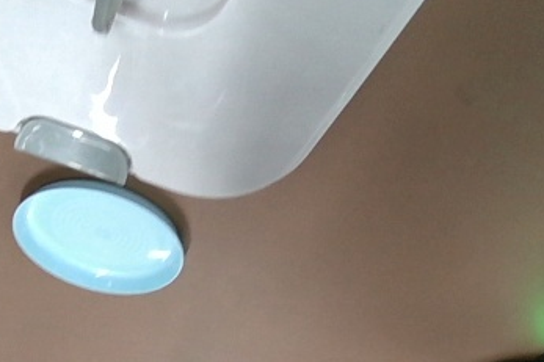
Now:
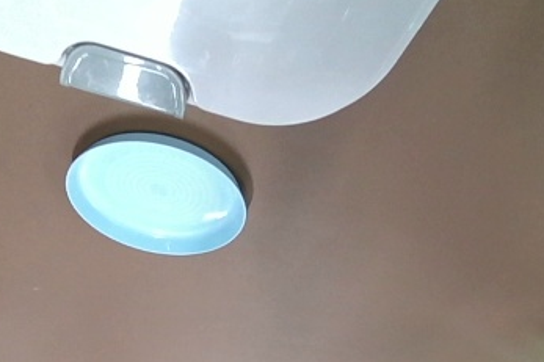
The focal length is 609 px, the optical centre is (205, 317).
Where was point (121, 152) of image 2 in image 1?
[68, 197]
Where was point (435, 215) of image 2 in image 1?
[355, 271]
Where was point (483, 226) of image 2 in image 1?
[398, 283]
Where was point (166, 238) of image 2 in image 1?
[108, 278]
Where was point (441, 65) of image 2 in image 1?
[359, 143]
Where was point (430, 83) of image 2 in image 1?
[350, 158]
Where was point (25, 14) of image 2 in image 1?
out of view
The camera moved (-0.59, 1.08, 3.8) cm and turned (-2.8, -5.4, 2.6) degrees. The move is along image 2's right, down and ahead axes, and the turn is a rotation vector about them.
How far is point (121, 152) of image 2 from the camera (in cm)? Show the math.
Match in image 1: (68, 197)
Lens distortion: small
Corrected for the turn = (68, 197) rotated by (2.8, 5.4, -2.6) degrees = (120, 173)
Parallax in y = 173 - 152 = 21 px
Pixels from centre = 173 - 317 = -144 px
Depth = (focal length × move down - pixels from centre × move ahead) / parallax = (609 × 1.08 - (-144) × 3.8) / 21 = (657.72 - (-547.2)) / 21 = 1204.92 / 21 = 57.4 cm
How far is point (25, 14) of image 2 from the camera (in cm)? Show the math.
Match in image 1: out of view, so can't triangulate
Estimated depth ≈ 27.4 cm
